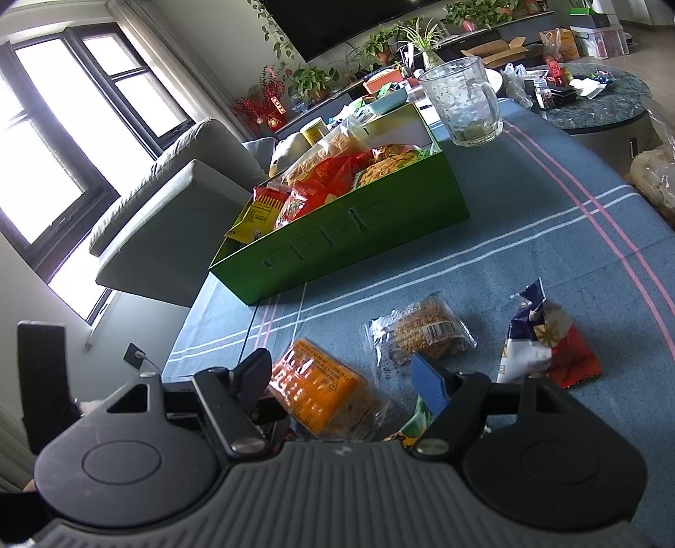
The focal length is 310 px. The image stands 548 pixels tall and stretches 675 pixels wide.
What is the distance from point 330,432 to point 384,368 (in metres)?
0.062

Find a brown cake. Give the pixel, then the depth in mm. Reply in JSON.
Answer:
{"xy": [422, 333], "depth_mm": 180}

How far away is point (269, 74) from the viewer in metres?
2.027

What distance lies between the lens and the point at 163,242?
0.698 metres

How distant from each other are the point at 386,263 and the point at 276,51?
255.2 cm

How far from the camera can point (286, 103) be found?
221.8 centimetres

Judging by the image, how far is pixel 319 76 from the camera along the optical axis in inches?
79.67

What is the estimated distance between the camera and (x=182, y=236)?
0.701m

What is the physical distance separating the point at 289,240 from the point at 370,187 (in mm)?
95

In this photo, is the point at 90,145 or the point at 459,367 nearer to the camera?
the point at 459,367

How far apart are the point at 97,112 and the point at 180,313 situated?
1.398m

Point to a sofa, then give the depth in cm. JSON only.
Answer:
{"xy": [177, 198], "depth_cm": 59.1}

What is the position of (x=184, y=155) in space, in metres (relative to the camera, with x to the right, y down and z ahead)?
(-0.366, -0.291, 0.629)

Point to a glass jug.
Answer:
(464, 101)

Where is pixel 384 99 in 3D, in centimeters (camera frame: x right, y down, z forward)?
(14.9, -62.3, 95.0)

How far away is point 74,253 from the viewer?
1002mm

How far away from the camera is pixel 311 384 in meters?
0.185

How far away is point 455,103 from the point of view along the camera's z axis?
0.986 feet

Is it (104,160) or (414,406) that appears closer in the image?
(414,406)
